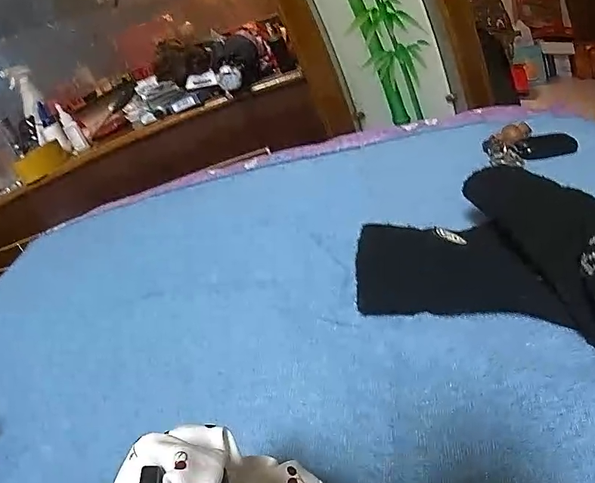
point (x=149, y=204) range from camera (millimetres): 637
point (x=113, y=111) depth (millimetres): 902
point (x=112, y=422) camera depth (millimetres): 275
